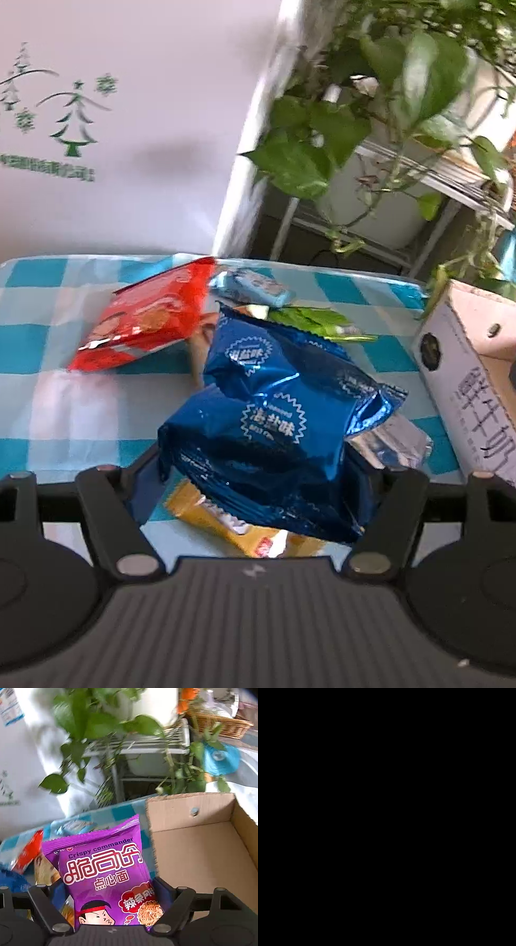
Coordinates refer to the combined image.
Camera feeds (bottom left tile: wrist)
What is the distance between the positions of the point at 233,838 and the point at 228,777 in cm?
17.8

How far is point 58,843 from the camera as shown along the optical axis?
125 millimetres

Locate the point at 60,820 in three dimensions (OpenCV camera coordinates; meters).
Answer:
(-0.181, 0.008, 0.443)

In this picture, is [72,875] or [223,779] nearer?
[72,875]

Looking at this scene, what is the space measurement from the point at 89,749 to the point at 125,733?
11.3cm

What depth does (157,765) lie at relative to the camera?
610mm

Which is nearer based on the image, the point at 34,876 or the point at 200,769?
the point at 34,876

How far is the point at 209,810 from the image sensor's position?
324 mm

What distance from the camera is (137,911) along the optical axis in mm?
106

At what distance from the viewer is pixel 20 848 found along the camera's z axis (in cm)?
38.0

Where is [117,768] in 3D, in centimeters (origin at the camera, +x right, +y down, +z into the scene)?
(-4.1, -18.1, 62.6)

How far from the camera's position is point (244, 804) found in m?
0.43

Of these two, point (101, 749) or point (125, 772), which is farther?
point (125, 772)

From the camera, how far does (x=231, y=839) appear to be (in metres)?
0.30

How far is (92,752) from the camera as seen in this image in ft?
1.15

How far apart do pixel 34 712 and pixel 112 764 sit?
8.22 inches

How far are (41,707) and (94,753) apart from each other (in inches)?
6.62
